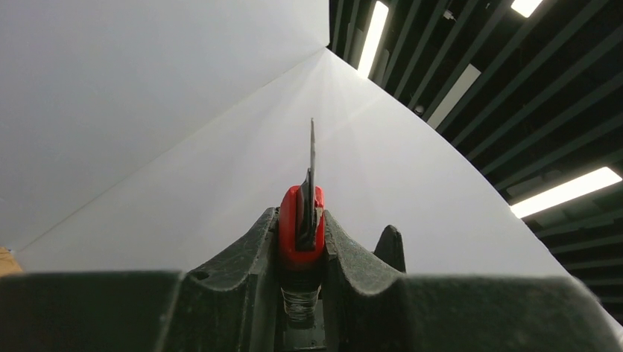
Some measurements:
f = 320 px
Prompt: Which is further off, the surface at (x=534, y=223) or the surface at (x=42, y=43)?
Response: The surface at (x=534, y=223).

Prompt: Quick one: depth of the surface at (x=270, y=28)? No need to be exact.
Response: 795 millimetres.

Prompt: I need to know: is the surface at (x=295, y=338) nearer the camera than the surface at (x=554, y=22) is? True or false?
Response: True.

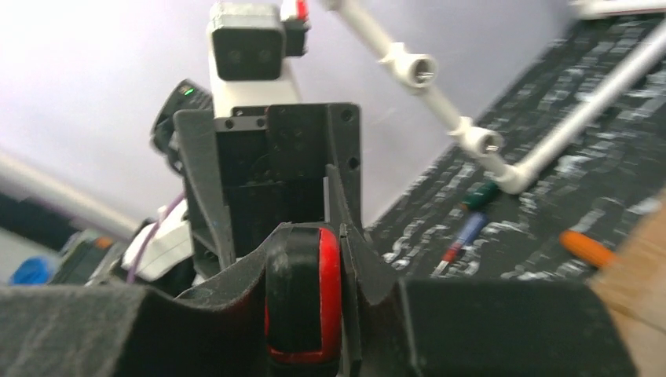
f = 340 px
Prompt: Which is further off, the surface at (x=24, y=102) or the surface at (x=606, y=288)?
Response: The surface at (x=24, y=102).

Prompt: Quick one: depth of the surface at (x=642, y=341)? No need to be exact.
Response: 190 millimetres.

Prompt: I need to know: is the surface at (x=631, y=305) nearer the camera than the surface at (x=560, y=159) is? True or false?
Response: True.

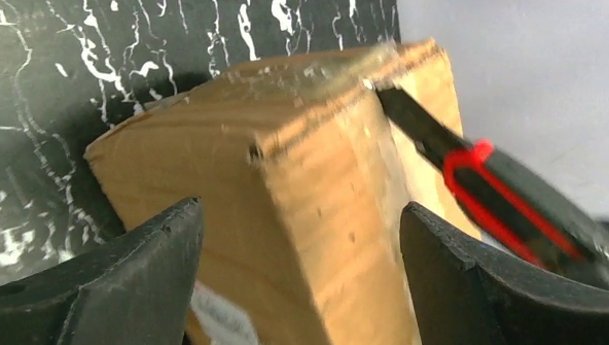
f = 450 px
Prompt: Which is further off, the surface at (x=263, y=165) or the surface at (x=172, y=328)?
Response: The surface at (x=263, y=165).

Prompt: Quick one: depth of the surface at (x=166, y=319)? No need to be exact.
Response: 114 millimetres.

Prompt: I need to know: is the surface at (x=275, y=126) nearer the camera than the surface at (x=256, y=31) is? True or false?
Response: True.

